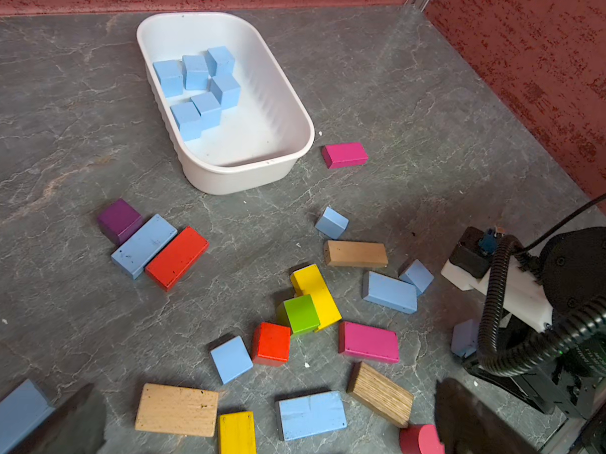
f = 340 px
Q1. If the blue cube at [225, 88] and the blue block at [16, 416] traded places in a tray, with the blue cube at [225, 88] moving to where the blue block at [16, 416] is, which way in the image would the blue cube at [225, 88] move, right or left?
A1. left

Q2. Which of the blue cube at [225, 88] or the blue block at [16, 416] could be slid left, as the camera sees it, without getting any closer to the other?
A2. the blue block

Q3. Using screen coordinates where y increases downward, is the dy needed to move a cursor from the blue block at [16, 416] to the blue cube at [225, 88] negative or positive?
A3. negative

